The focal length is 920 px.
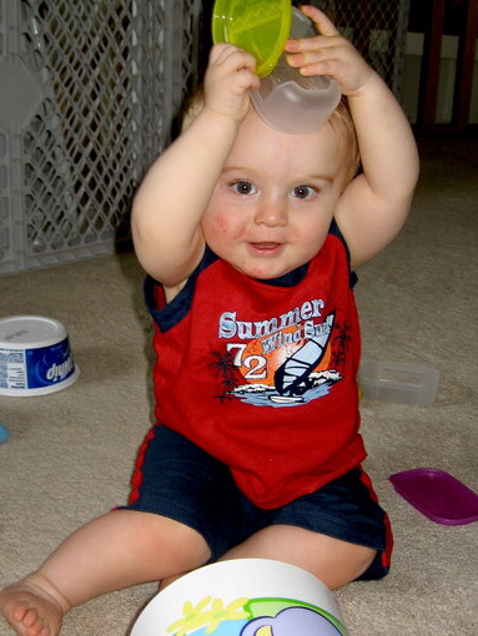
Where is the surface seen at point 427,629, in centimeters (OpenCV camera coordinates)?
(18, 29, 86)

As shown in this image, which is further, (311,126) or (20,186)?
(20,186)

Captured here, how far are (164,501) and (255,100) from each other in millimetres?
388

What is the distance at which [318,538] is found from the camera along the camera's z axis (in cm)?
89

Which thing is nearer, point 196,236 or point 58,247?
point 196,236

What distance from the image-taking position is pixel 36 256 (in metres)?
1.74

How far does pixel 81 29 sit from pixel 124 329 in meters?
0.58

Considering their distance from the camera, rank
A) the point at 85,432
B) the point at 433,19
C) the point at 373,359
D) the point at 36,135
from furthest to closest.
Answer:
the point at 433,19
the point at 36,135
the point at 373,359
the point at 85,432

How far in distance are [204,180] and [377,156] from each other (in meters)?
0.19

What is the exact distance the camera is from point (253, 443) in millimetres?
940

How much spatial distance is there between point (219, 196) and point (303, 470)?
29 cm

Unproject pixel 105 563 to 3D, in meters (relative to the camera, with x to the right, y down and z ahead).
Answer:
(-0.12, 0.23, 0.85)

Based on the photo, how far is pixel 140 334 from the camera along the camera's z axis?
1.47m

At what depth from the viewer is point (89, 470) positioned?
3.60 ft

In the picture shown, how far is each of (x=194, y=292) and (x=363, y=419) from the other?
43cm

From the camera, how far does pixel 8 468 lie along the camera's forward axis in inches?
43.0

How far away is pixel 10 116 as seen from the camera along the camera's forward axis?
5.30 feet

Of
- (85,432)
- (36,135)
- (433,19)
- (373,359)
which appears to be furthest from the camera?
(433,19)

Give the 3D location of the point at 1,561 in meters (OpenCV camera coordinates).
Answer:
(-0.24, 0.25, 0.93)

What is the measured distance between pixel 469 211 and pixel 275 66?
5.16 feet

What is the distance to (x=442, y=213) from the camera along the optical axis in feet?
7.34

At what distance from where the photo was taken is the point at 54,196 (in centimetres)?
172

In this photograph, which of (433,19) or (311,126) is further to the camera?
(433,19)
